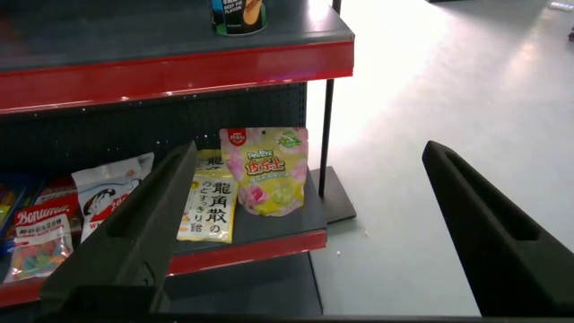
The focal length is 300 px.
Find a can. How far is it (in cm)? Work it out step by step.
Position in the image: (238, 14)
Edges: (212, 17), (265, 17)
Apparent size = 265 - 212 = 53 px
Physical size ≈ 6.0 cm
Depth = focal length × physical size / apparent size = 300 × 6.0 / 53 = 34.0 cm
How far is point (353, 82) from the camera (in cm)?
200.5
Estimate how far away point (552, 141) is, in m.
1.63
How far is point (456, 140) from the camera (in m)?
1.64
